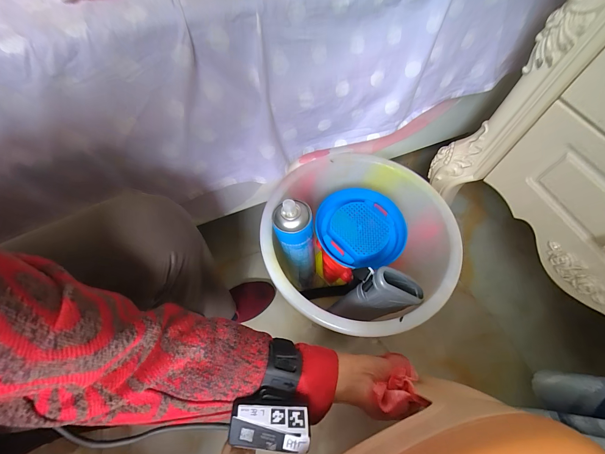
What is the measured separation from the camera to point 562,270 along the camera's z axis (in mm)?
446

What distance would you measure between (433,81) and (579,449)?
1.477 feet

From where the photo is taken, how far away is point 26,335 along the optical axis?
0.519 feet

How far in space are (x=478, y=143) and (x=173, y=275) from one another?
530 mm

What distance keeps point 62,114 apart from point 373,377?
43.9 cm

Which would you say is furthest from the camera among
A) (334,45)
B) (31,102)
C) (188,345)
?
(334,45)

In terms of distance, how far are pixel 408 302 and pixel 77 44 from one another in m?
0.483

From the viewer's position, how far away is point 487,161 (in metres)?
0.497

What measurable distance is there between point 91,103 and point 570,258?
2.200ft

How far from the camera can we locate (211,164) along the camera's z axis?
413 millimetres

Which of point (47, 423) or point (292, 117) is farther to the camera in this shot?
point (292, 117)

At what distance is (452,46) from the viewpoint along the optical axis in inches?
15.86

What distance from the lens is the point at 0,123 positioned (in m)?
0.278

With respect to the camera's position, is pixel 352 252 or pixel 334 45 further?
pixel 352 252

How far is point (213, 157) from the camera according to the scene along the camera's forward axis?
40.5 cm

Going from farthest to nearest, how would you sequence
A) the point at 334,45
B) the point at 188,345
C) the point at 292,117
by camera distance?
the point at 292,117 → the point at 334,45 → the point at 188,345

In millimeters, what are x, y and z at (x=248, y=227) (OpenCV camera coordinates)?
(-135, 2, 697)

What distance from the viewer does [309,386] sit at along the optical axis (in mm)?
280

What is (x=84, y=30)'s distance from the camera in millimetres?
266

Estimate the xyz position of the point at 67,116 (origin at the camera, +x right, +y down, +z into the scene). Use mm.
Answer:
(-247, -117, 296)

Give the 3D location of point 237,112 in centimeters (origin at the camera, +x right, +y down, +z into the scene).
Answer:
(-8.5, -15.1, 36.9)

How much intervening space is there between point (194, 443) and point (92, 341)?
478mm

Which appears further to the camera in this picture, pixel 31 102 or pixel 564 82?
pixel 564 82
